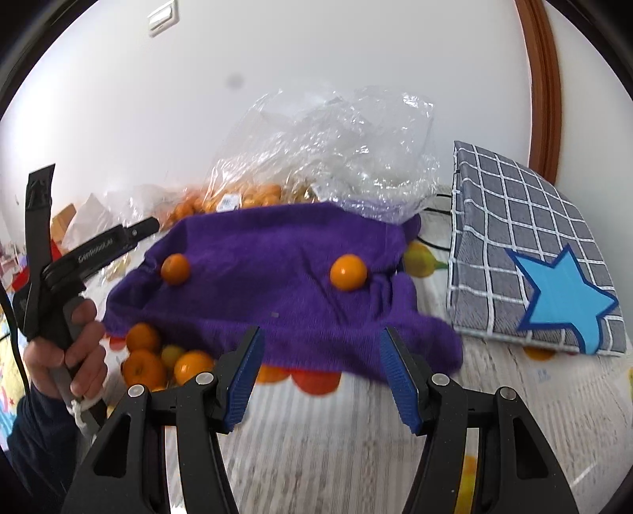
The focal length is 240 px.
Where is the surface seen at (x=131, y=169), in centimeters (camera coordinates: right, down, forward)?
(-53.2, -28.2, 48.8)

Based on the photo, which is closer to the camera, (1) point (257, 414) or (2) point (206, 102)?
(1) point (257, 414)

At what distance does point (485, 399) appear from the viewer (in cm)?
6.3

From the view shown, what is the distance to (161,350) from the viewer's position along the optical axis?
0.19m

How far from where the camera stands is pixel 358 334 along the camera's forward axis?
15.3cm

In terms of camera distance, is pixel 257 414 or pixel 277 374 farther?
pixel 277 374

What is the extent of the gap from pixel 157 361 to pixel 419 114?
0.36m

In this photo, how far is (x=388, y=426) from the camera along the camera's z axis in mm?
133

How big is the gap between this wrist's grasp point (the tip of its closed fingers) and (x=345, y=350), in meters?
0.04

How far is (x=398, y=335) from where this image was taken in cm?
10.1

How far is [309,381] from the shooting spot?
17.0cm

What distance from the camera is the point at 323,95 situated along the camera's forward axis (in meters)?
0.37

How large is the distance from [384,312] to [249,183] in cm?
33.9

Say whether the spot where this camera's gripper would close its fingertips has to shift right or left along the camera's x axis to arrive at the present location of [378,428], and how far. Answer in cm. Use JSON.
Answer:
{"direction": "right", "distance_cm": 3.7}

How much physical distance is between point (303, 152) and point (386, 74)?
22.7cm

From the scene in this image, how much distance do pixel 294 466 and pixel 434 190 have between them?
307mm

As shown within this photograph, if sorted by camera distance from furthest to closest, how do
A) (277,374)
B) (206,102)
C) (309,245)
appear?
(206,102), (309,245), (277,374)

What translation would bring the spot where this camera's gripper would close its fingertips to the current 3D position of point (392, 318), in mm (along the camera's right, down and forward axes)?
(48, -2, 32)

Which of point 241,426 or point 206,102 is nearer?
point 241,426

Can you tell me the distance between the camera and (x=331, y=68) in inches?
13.25

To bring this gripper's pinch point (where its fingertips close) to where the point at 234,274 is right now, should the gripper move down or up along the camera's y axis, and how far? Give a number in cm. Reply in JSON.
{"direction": "up", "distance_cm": 3.0}

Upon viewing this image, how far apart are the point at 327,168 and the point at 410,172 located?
121 mm

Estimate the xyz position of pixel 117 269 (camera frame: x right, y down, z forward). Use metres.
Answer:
(-0.372, 0.000, 0.330)

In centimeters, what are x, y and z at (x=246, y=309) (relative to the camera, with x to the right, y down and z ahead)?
(-7.3, 3.9, 23.0)

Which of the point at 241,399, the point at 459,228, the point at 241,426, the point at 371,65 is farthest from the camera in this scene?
the point at 371,65

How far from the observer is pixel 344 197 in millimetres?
304

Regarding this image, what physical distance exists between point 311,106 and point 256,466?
0.52 m
